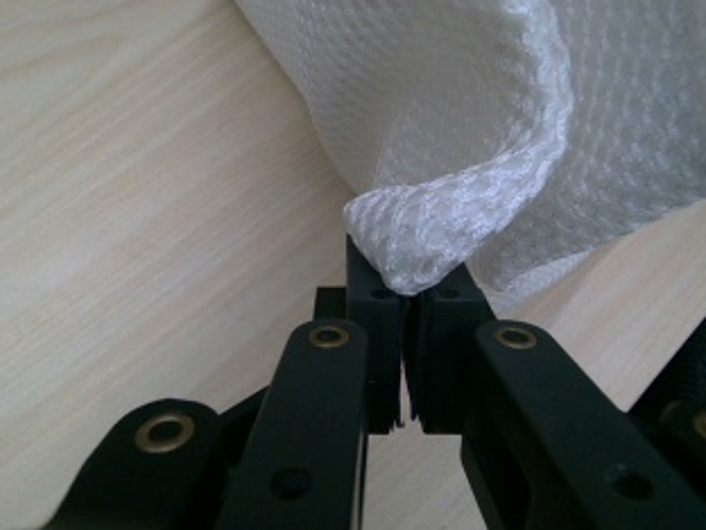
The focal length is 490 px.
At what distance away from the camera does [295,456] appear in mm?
54

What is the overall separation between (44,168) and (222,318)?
8.8cm

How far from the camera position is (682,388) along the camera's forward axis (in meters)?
0.187

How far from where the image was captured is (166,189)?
0.183m

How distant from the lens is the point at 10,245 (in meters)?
0.172

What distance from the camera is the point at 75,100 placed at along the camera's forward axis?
191 millimetres

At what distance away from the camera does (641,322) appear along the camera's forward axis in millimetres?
183

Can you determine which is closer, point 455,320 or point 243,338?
point 455,320

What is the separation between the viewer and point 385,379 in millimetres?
85

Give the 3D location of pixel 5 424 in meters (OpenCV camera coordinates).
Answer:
(-0.109, 0.050, 0.155)

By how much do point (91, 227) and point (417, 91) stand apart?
0.127m

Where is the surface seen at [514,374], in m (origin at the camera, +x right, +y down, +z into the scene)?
(0.022, 0.015, 0.066)

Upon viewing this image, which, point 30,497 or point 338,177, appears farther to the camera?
point 338,177

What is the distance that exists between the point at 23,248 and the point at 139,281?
42 mm

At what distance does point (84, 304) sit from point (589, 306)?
0.181m

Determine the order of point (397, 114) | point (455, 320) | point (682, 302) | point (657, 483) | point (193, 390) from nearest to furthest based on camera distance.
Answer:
point (657, 483) < point (455, 320) < point (397, 114) < point (193, 390) < point (682, 302)

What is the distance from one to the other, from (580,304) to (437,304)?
0.124 m

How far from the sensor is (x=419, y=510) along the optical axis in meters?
0.158

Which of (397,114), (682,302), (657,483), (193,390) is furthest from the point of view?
(682,302)

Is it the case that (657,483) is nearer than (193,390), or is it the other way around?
(657,483)

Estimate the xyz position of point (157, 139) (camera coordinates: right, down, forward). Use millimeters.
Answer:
(-75, -48, 189)

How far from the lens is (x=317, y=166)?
0.630ft

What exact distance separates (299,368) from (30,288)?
0.470ft
